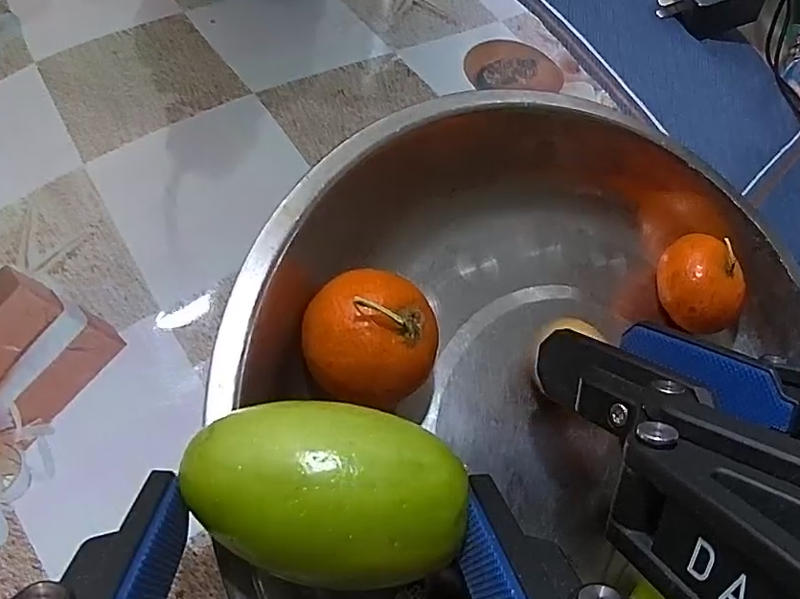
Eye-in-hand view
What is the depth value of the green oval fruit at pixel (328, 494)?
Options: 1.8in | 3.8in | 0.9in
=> 3.8in
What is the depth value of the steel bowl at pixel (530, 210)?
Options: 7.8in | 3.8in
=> 7.8in
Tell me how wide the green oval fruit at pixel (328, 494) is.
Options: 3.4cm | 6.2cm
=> 3.4cm
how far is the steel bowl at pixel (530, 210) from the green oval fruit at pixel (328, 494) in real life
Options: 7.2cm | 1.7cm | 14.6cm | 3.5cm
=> 14.6cm
